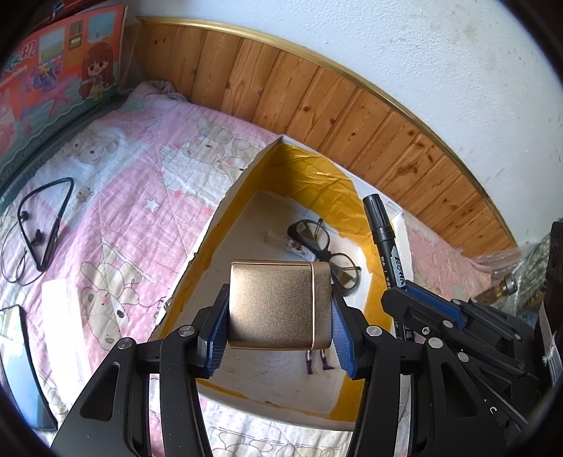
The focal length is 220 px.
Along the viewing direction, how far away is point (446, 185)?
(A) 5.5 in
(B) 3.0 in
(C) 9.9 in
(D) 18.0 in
D
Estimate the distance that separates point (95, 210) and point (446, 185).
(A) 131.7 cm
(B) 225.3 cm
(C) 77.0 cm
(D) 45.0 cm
C
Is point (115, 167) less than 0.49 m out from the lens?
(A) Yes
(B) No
A
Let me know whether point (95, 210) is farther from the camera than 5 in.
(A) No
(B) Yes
B
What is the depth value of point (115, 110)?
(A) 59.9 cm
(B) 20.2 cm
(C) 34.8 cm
C
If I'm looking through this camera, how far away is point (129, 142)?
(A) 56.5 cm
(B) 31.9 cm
B
